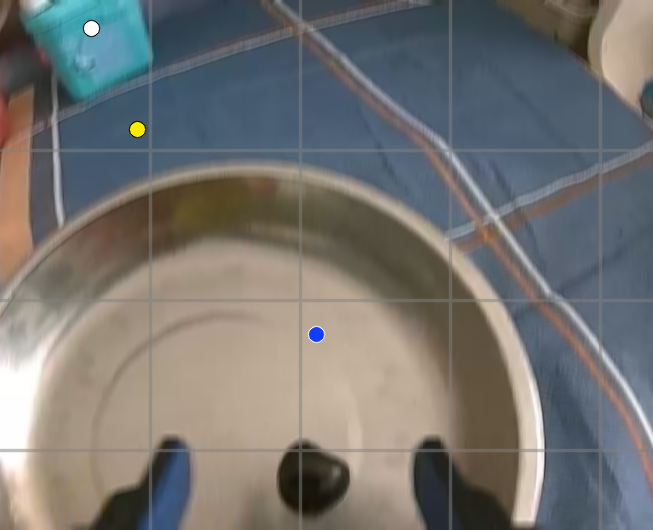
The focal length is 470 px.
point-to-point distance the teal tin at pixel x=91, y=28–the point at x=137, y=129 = 3.5 in
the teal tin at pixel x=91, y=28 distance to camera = 10.1 in
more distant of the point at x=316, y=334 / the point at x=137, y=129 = The point at x=137, y=129
